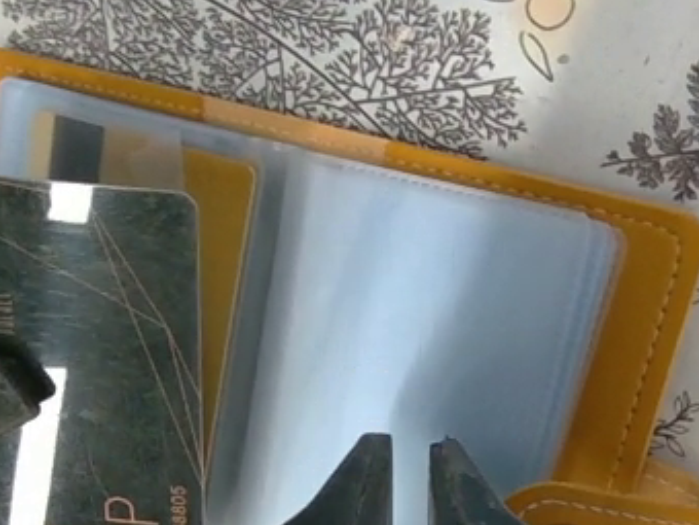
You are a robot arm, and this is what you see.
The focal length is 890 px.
Prompt: In three-dimensional space, how far apart are the spot at (611,108) and the spot at (292,297)?
Response: I'd say 6.6cm.

Prompt: Let me know the depth of the spot at (597,159).
Response: Maybe 15.2cm.

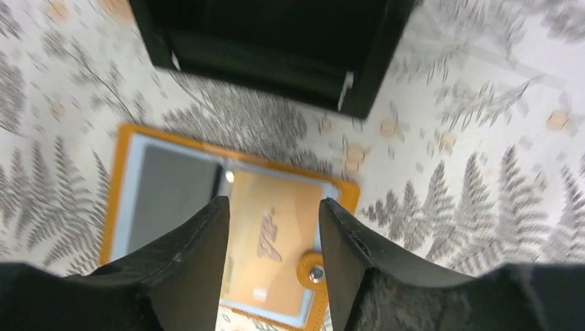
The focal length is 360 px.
Prompt: In three-dimensional space, how far apart are the spot at (84,80) and the spot at (265,123)?
Response: I'd say 12.7cm.

Prompt: Let me know the depth of the spot at (84,80).
Response: Maybe 22.9cm.

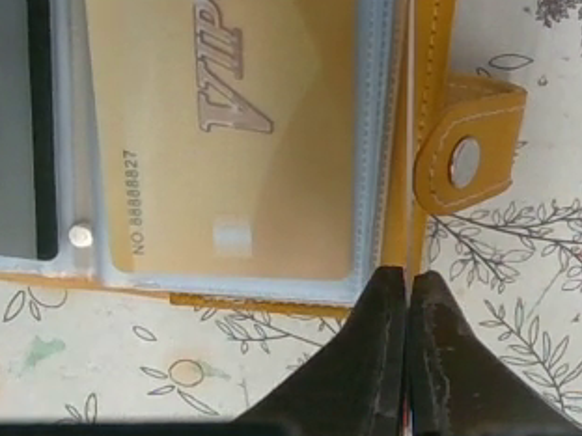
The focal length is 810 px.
Prompt: In three-dimensional space, how far apart are the spot at (49,49) and the spot at (191,308)?
Response: I'd say 6.9cm.

Prompt: Let me know the depth of the spot at (413,293).
Response: Maybe 12.9cm.

